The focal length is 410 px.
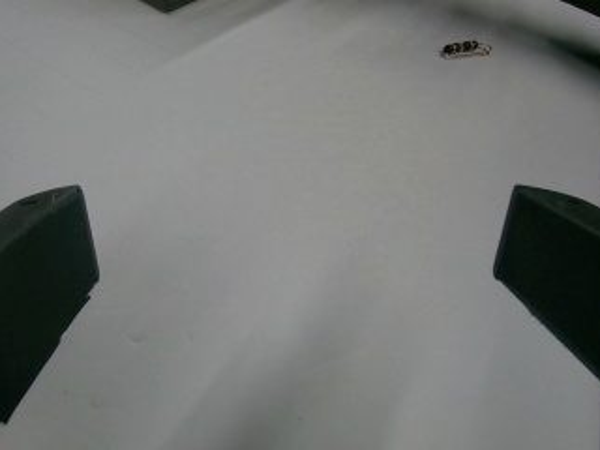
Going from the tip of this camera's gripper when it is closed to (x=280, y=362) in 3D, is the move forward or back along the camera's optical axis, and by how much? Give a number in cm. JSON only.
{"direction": "forward", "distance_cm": 4.2}

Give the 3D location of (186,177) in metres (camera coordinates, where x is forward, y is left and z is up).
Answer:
(0.194, 0.055, 0.023)

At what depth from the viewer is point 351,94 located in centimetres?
27.1

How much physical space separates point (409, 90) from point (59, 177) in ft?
0.76

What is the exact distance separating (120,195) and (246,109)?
94 millimetres

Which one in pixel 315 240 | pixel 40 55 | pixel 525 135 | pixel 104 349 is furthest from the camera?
pixel 525 135

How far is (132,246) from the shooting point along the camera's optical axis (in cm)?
16.4

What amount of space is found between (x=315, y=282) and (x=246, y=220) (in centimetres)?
4.3

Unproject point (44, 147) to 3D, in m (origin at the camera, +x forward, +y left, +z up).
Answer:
(0.185, 0.121, 0.037)

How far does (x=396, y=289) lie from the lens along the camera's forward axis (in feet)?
0.60

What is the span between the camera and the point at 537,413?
161 mm

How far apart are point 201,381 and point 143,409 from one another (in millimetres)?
20

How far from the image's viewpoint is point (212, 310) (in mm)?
156

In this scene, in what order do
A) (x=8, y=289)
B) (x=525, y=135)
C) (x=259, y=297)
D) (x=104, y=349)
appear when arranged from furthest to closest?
(x=525, y=135), (x=259, y=297), (x=104, y=349), (x=8, y=289)

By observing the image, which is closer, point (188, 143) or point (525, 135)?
point (188, 143)

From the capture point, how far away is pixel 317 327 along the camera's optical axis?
162 mm

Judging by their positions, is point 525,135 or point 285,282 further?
point 525,135

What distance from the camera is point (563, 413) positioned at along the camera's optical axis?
16.4 cm

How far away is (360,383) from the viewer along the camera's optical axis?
0.498ft

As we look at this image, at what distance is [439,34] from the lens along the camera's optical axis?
361 mm

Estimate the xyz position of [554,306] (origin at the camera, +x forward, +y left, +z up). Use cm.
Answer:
(7.3, -4.4, -1.4)

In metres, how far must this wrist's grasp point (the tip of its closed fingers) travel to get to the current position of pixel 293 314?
0.07

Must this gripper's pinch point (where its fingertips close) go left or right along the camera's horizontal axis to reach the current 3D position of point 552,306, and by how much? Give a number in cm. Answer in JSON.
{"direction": "right", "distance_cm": 4.6}

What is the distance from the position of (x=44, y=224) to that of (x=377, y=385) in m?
0.13

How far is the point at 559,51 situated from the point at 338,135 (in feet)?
0.98

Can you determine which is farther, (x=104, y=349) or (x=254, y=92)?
(x=254, y=92)

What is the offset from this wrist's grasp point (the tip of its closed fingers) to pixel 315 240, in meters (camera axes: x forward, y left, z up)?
(0.081, -0.009, -0.012)
